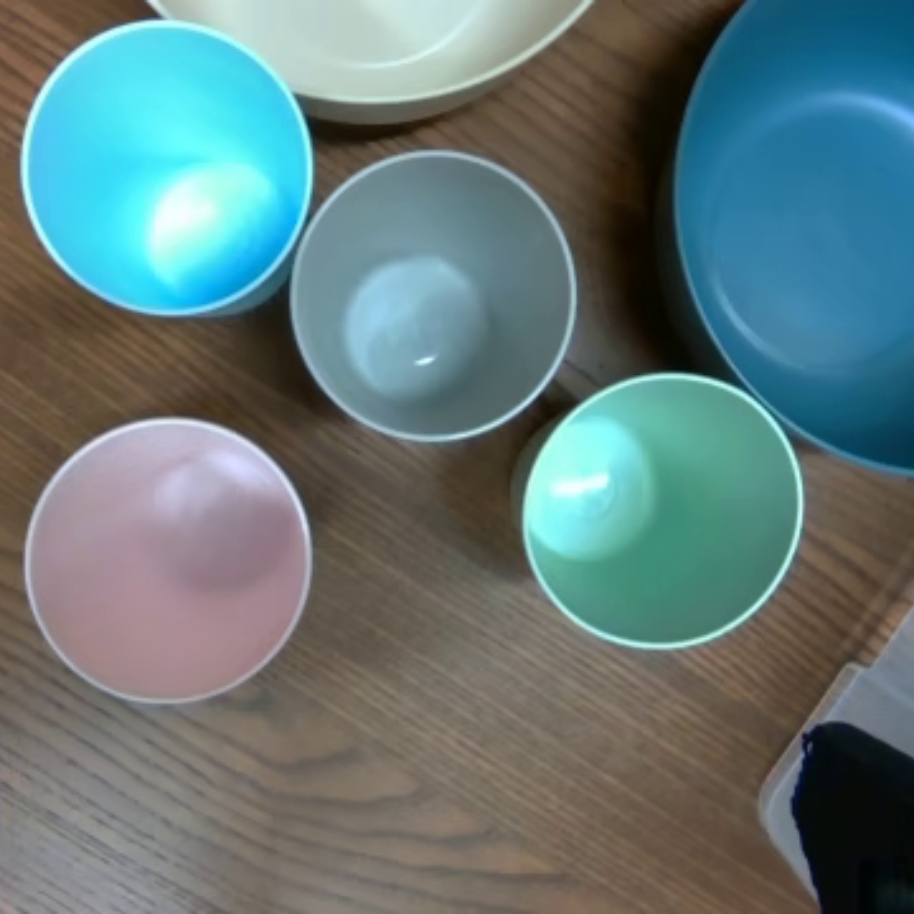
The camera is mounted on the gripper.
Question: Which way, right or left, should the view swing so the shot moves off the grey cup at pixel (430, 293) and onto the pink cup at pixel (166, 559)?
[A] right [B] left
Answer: [B] left

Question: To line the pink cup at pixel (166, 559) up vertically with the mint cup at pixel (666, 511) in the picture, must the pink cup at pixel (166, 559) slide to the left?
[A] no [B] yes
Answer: [A] no

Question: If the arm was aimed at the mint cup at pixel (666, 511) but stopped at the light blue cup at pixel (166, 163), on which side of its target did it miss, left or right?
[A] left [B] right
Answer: [A] left

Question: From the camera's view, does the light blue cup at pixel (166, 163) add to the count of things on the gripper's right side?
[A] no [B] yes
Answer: [A] no

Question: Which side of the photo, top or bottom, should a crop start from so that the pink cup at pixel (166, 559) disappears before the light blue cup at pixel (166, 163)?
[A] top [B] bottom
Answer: [B] bottom

